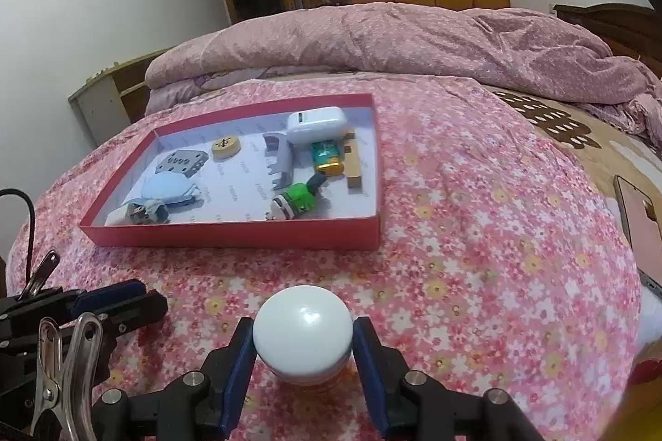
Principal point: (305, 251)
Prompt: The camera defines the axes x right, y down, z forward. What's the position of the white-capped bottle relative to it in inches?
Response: (-0.1, 1.2, 4.1)

